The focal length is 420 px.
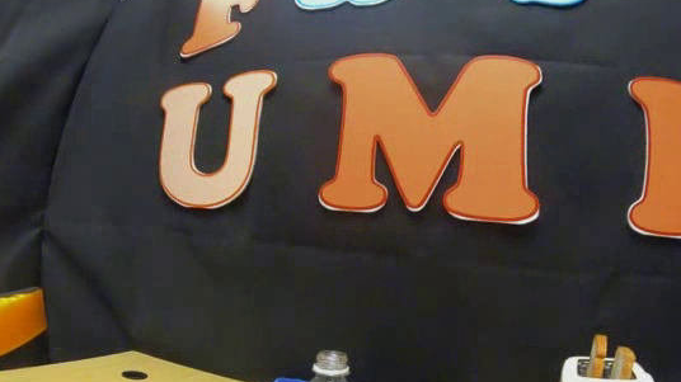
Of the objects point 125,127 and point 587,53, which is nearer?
point 587,53

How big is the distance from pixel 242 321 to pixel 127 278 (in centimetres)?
24.8

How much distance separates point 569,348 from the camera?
420 millimetres

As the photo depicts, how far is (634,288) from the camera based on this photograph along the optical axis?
0.402 m

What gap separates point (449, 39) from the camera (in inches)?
21.46

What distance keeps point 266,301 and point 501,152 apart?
0.397m

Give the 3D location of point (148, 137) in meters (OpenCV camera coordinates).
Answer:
(-0.347, -0.119, 0.679)

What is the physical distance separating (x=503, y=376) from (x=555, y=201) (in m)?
0.264

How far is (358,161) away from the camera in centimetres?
54.5

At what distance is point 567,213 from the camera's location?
45.1cm

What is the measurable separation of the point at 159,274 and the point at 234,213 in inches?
7.32

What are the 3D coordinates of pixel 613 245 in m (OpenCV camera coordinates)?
(0.339, 0.065, 0.422)

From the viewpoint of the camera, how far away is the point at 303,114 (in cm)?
59.5

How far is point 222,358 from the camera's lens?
0.560 m

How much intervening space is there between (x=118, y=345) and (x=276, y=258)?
38.0 centimetres

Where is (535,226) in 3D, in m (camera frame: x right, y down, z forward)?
(0.241, 0.044, 0.462)

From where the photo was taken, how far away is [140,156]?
67.5cm

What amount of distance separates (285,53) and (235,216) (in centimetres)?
30.3

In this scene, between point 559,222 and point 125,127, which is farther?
point 125,127

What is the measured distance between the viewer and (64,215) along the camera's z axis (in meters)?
0.630
